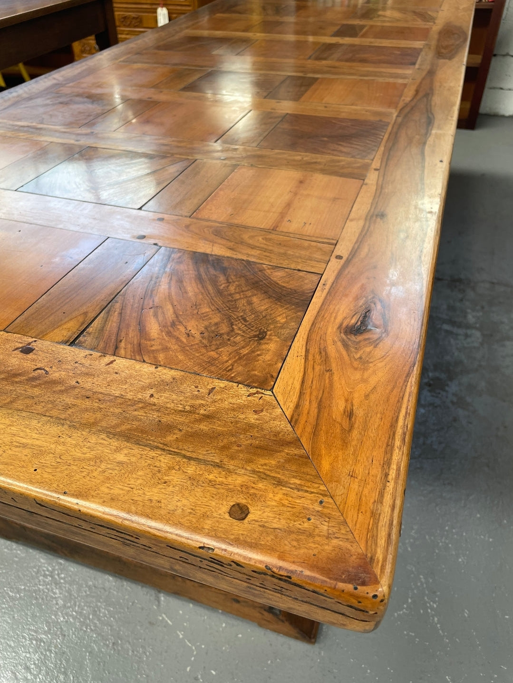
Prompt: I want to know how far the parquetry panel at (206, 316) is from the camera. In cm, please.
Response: It's roughly 69.2 cm from the lens.

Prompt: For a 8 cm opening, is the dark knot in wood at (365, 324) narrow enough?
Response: Yes.

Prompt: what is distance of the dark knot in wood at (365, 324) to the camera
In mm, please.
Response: 679 mm, roughly.

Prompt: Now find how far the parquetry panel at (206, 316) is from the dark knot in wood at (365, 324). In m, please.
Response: 0.141 m or so.

